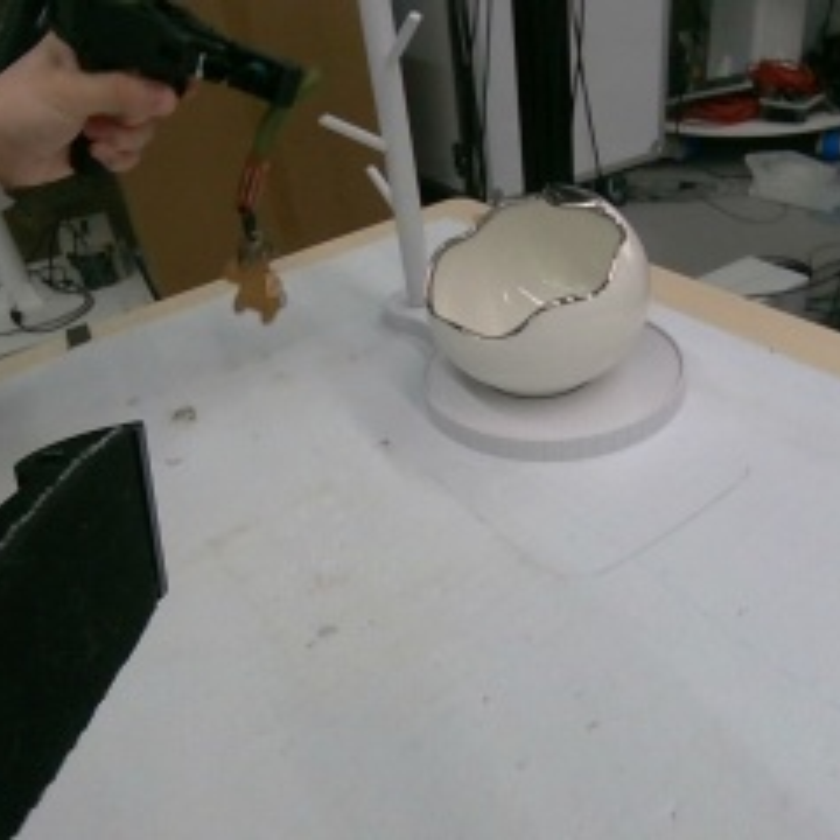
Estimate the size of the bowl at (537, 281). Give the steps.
Actual span ≈ 12.6 cm
Edge pixels: (432, 331), (644, 260)
Span in the image = √((644 − 432)² + (331 − 260)²) = 224 px
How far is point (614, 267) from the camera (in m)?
0.41
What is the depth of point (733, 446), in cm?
42.5
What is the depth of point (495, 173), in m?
2.00
